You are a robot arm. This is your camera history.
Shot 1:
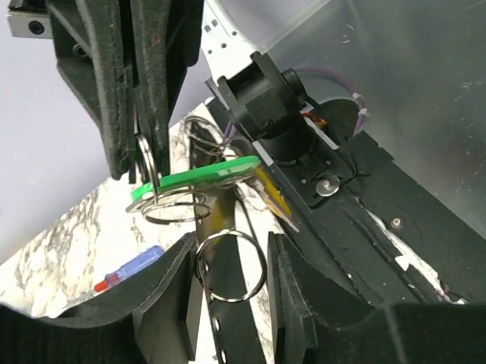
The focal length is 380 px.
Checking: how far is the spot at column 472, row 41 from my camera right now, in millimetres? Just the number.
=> 468
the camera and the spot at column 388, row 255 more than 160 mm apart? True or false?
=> True.
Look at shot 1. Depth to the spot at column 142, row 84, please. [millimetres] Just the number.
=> 114
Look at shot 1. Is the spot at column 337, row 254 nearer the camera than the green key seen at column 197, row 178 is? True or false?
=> False.
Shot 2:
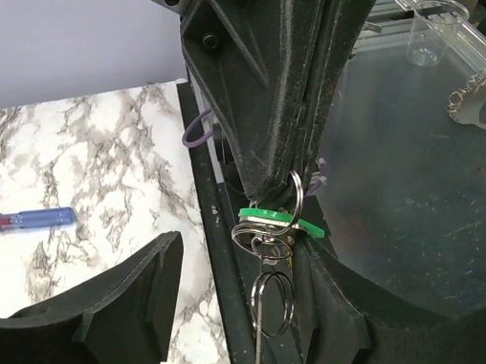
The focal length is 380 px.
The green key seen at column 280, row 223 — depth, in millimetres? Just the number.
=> 123
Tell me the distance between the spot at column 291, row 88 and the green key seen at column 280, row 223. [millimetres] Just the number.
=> 43
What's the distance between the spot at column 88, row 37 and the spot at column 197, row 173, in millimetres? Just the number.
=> 303
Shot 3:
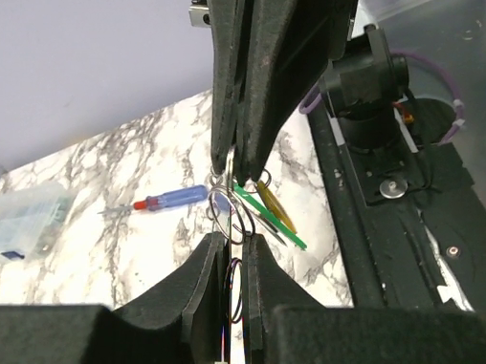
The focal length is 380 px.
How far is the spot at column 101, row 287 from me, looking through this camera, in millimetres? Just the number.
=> 522
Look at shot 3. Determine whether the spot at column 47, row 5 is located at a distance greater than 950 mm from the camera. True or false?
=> False.
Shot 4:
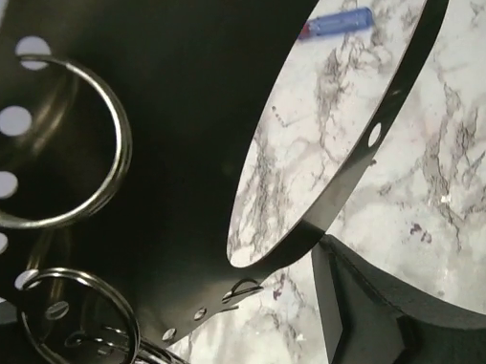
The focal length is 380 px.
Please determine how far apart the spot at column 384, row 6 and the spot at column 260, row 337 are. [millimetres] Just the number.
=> 387
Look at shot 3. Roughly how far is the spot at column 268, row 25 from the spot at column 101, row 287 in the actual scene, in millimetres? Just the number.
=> 490
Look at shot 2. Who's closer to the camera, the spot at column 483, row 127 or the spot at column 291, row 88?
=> spot at column 291, row 88
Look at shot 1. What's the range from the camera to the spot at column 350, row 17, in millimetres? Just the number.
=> 628
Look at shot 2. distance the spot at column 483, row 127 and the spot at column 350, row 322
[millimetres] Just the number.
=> 646
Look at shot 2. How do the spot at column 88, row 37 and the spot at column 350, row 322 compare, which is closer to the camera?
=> spot at column 350, row 322
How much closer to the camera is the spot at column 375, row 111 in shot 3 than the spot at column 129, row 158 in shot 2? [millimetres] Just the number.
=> 161
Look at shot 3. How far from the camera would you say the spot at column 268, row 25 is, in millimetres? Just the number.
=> 125
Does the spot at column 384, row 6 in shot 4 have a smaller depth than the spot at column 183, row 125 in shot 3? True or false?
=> True.
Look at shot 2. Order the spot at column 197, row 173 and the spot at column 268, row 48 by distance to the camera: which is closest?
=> spot at column 268, row 48
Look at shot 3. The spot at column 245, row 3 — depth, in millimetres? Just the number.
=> 126
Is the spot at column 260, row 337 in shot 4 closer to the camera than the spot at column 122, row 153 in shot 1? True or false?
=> False.
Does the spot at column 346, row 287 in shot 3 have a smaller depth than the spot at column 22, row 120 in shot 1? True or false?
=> True.
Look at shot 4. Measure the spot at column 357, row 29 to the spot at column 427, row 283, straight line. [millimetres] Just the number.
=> 302
